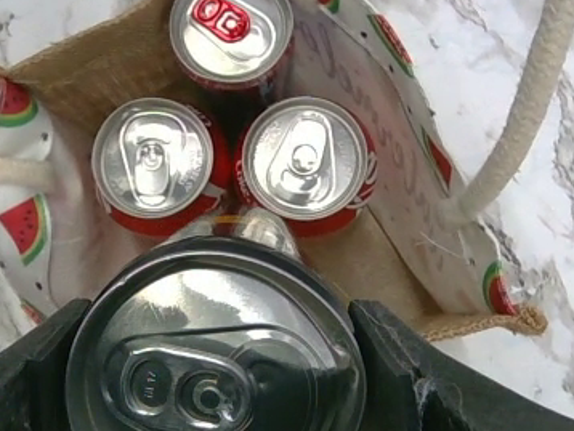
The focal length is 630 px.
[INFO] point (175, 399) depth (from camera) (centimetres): 11.3
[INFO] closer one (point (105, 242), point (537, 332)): point (537, 332)
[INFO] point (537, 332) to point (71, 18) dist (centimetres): 33.9
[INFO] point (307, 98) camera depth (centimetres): 27.7
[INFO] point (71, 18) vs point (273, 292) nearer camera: point (273, 292)
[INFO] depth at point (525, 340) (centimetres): 37.3
